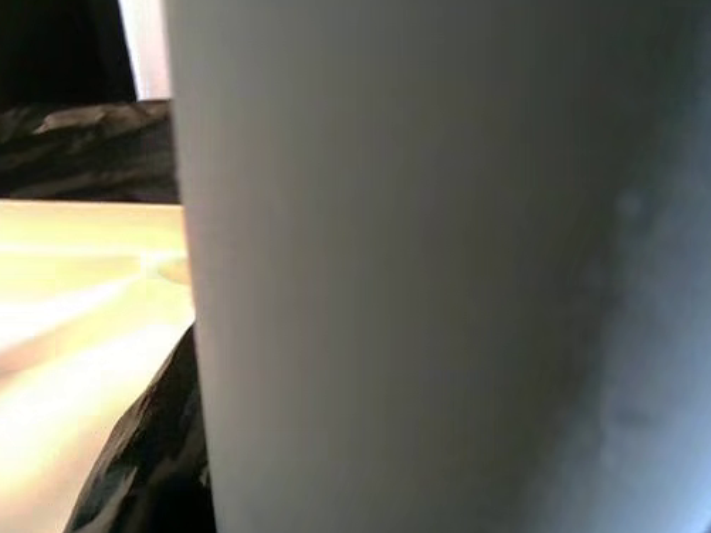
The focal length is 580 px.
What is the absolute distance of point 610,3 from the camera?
1.68 inches

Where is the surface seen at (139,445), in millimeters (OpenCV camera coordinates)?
(-25, 20, 65)

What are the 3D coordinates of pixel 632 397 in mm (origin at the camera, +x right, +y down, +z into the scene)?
(26, 12, 55)

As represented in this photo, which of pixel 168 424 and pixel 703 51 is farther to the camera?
pixel 168 424

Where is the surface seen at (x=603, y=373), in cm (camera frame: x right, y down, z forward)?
(2.3, 1.0, 5.4)

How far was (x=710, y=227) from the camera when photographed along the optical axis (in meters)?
0.05

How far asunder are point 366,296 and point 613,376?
0.02 metres

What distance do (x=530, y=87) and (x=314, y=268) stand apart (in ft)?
0.08

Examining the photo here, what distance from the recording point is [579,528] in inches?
2.46

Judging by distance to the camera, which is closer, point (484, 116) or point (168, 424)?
point (484, 116)

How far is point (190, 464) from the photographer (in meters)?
0.06

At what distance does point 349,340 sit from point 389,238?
0.01 metres

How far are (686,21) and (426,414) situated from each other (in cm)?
3.9

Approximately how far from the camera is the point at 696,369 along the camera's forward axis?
0.181 ft

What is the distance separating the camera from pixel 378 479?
0.194 feet

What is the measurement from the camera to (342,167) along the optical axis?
0.05 meters

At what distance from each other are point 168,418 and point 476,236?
4.2 cm

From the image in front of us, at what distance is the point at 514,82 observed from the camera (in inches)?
1.75

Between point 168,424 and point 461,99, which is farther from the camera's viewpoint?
point 168,424

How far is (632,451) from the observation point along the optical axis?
2.30 inches

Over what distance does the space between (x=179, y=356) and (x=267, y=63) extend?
4.3 centimetres
